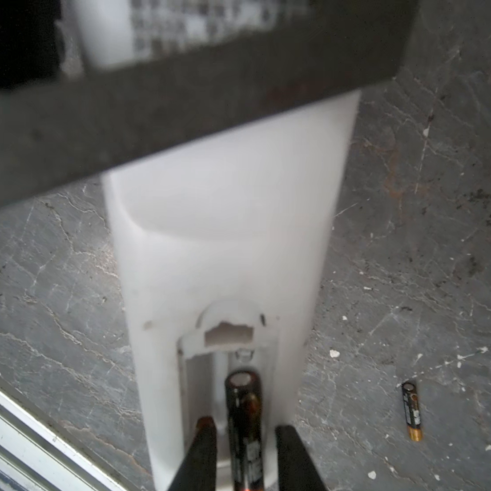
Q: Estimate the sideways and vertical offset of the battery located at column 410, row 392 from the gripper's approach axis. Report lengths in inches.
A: 4.9 in right / 3.6 in down
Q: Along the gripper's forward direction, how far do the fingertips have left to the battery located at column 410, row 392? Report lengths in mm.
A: 98 mm
